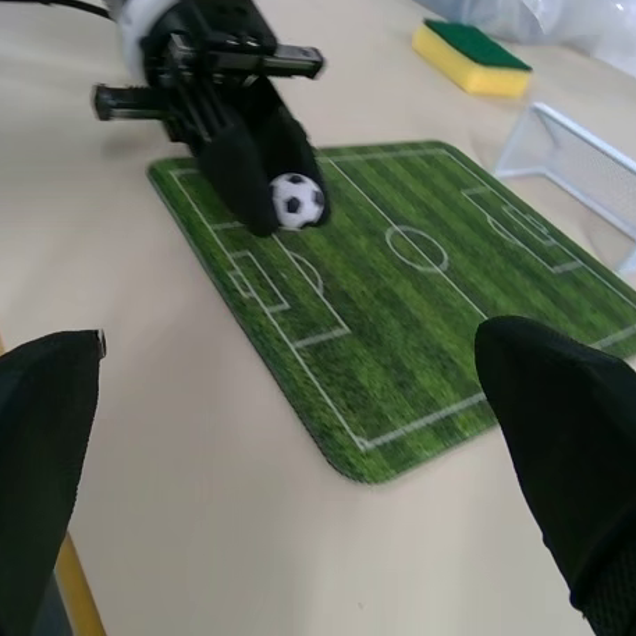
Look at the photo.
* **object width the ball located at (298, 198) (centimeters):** 2.1
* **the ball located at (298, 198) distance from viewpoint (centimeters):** 22.3
